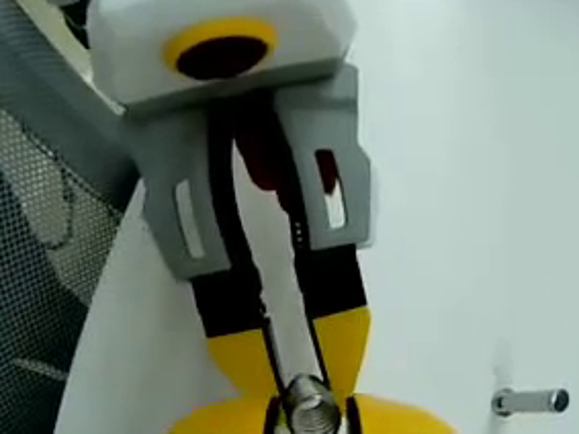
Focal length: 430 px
Is the spring at <307, 410> more than 5.6 cm from where the picture was taken?
(a) No
(b) Yes
b
what is distance of the surface at <252, 385> to the camera
(a) 30.4 cm
(b) 14.7 cm
b
Camera distance of the surface at <424, 363>?
(a) 22.2 cm
(b) 31.8 cm
(c) 45.6 cm
(d) 15.5 cm
a
